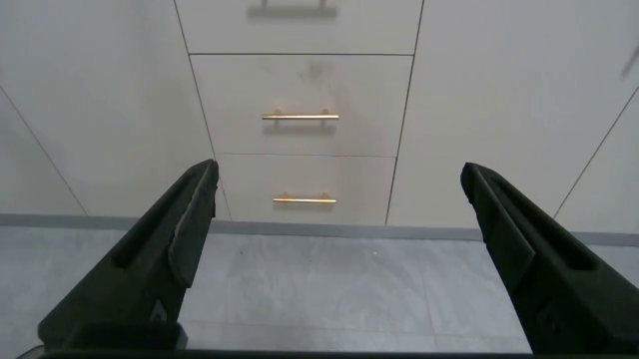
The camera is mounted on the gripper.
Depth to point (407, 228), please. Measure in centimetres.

93.4 centimetres

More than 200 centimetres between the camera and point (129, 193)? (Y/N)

N

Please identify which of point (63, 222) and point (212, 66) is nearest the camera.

point (212, 66)

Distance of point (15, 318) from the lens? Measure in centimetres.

80.6 centimetres

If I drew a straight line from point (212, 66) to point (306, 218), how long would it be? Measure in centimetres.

46.3 centimetres

